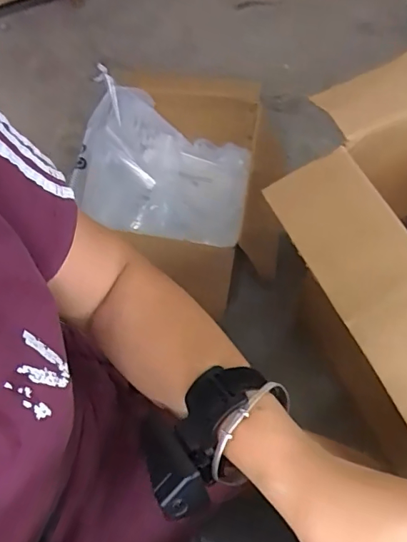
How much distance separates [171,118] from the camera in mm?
1339

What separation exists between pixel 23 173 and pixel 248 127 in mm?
1057

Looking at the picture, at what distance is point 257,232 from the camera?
3.790 feet

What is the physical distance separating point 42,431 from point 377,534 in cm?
19.3

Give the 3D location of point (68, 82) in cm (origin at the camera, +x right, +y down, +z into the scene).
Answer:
(-44.5, -62.1, 163.2)

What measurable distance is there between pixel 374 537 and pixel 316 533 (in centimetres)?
2.8

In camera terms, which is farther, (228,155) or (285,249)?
(228,155)

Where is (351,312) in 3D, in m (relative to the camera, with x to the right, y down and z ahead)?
(0.172, 0.048, 0.568)

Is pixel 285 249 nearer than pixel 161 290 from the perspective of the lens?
No

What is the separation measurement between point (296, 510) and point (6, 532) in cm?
17.0

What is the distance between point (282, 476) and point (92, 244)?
0.21 metres

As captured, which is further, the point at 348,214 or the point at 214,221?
the point at 214,221

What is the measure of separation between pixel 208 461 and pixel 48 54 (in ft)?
5.70

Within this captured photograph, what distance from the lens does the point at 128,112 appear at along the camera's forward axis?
4.243 feet

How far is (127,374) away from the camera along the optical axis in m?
0.37

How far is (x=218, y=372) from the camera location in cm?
31.2

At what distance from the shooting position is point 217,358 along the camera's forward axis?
0.33 metres

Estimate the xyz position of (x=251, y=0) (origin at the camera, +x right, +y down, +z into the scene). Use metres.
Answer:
(0.191, -1.072, 1.970)

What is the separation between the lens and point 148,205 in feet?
3.96

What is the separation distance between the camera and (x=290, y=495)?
257 millimetres

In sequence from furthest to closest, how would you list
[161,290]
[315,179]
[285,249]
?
[285,249] → [315,179] → [161,290]

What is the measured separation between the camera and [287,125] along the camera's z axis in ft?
4.96

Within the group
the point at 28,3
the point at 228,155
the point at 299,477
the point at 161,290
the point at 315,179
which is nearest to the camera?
the point at 299,477
